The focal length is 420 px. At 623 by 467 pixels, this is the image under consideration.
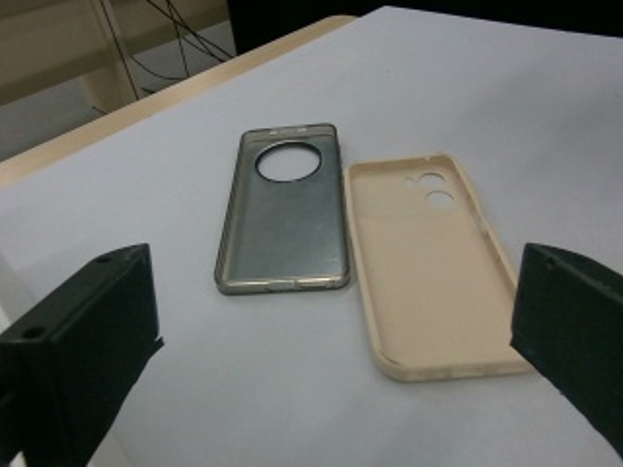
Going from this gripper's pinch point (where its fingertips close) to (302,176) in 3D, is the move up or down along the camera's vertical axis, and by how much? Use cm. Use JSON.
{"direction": "up", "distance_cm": 5.2}

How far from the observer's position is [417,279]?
245mm

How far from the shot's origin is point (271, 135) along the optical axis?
1.219 ft

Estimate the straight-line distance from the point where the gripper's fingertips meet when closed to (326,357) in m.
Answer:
0.114

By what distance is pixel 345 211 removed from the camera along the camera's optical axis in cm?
29.7

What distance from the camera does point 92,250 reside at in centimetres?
28.8

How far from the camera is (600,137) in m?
0.333

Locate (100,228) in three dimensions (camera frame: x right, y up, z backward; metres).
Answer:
(-0.154, 0.004, -0.304)

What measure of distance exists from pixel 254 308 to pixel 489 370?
125 mm

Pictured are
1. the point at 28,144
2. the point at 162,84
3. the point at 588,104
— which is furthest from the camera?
the point at 162,84

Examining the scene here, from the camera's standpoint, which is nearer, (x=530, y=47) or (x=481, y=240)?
(x=481, y=240)

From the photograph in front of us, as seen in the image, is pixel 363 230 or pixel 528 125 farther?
pixel 528 125

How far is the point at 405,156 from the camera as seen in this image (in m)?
0.324

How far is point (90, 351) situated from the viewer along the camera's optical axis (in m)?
0.068

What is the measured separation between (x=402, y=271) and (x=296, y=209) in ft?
0.294

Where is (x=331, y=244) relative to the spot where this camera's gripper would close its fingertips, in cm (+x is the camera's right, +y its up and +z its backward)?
(0.6, 0.1, -15.9)

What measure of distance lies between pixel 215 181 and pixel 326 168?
89mm

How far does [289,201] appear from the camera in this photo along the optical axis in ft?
1.004

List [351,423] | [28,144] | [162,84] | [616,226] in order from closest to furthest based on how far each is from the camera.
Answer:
1. [351,423]
2. [616,226]
3. [28,144]
4. [162,84]

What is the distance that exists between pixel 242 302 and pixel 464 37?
1.428 ft

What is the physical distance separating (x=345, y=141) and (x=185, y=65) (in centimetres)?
190.5

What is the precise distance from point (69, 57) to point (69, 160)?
136.2 cm

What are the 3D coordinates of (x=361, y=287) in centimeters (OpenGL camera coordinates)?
(2.8, -3.0, -23.9)

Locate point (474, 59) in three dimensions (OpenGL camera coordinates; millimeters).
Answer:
(174, 187, -456)

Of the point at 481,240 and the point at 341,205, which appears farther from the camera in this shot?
the point at 341,205

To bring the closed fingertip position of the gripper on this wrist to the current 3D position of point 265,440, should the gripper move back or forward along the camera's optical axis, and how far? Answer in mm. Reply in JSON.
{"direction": "forward", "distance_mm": 72}

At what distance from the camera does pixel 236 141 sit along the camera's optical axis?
380 millimetres
